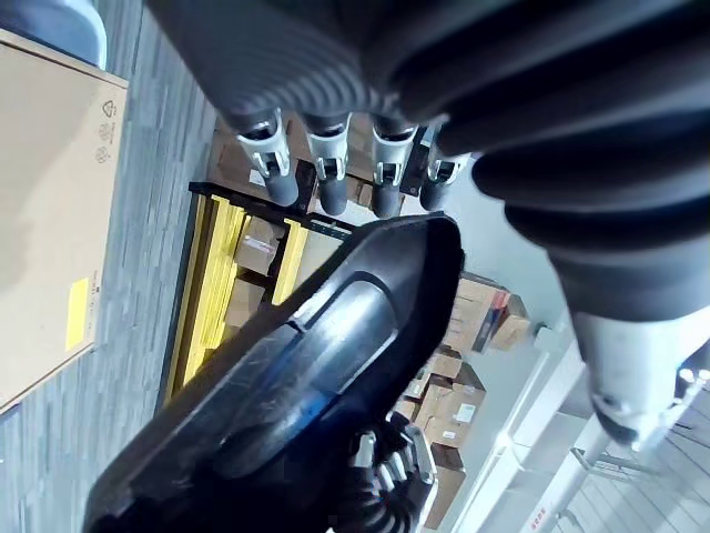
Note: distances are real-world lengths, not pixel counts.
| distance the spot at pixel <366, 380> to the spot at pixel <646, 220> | 10.6 inches |
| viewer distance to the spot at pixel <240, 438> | 9.7 inches |
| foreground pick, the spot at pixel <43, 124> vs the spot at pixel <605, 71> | the spot at pixel <605, 71> |
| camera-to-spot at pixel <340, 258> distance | 10.2 inches |
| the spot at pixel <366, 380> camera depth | 12.4 inches |
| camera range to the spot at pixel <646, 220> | 2.7 inches |
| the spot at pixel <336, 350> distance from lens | 11.5 inches |
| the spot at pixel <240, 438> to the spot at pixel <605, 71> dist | 10.7 inches |
